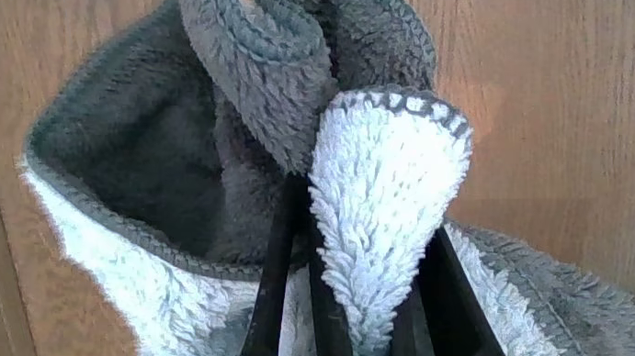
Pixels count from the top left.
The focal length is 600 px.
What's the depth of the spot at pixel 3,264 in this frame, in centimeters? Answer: 54.7
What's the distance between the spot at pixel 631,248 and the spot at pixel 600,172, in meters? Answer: 0.084
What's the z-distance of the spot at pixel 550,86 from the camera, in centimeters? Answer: 47.7
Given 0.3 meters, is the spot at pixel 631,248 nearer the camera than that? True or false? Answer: false
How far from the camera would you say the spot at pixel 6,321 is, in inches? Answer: 22.4
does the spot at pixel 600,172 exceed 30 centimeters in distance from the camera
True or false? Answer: true
